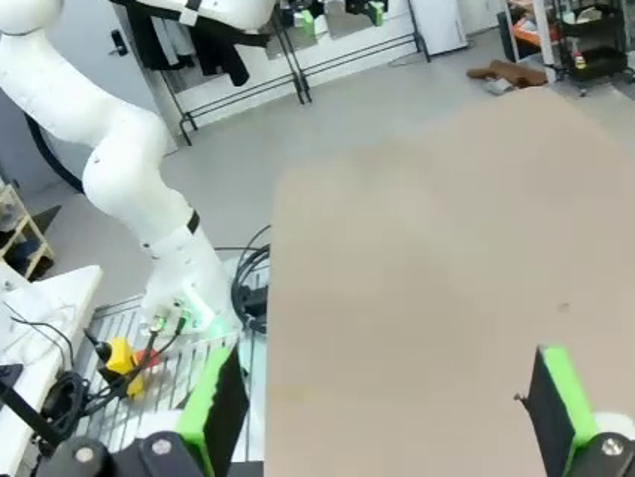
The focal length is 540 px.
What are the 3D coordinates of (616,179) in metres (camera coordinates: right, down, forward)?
(0.428, -0.081, 0.676)

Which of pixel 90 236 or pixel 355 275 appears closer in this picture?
pixel 355 275

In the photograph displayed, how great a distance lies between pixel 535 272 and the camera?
602 mm

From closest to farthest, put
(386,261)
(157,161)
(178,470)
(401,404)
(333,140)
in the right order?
1. (178,470)
2. (401,404)
3. (386,261)
4. (157,161)
5. (333,140)

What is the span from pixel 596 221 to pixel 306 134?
3053 mm

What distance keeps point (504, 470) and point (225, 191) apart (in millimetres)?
2996

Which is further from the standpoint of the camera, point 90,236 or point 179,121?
point 179,121

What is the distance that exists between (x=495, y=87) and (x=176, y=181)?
2.286 meters

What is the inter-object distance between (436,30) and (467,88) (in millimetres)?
838

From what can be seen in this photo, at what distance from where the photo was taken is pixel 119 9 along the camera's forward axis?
141.59 inches

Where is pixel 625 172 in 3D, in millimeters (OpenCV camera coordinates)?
(449, -93, 681)

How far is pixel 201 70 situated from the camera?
415.4 centimetres

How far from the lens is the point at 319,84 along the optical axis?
4386 mm

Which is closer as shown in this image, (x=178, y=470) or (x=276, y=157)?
(x=178, y=470)

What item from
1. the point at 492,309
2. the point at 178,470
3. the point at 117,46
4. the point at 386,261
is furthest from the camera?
the point at 117,46

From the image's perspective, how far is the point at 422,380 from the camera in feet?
1.775

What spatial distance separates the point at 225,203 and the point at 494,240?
261.2cm

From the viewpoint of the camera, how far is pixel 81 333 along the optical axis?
1.094 m

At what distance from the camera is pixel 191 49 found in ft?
12.726

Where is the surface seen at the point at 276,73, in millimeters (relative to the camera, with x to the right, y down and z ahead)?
(-353, -1361, 4259)

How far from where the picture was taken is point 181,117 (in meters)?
4.357

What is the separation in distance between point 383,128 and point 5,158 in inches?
150.85

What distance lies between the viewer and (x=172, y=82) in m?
4.219
